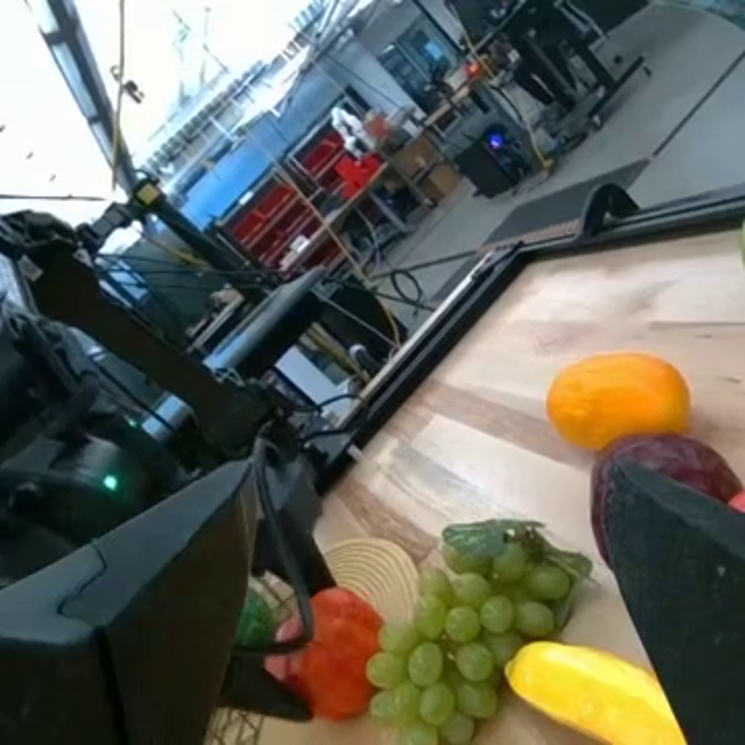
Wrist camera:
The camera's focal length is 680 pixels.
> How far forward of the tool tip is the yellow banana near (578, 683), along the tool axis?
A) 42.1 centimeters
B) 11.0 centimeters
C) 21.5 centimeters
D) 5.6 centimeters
B) 11.0 centimeters
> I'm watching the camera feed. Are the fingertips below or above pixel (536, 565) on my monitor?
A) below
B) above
B) above
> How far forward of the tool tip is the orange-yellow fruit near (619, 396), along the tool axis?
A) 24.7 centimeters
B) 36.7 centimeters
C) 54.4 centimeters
A) 24.7 centimeters
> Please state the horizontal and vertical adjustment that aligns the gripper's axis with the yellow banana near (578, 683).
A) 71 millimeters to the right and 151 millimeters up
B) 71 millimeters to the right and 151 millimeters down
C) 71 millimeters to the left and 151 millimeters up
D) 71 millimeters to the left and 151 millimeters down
B) 71 millimeters to the right and 151 millimeters down
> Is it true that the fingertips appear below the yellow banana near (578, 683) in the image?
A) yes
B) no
B) no
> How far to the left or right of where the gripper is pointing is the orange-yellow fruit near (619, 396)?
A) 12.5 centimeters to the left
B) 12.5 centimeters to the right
B) 12.5 centimeters to the right
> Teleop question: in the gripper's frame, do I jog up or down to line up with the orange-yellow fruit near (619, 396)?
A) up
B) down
B) down
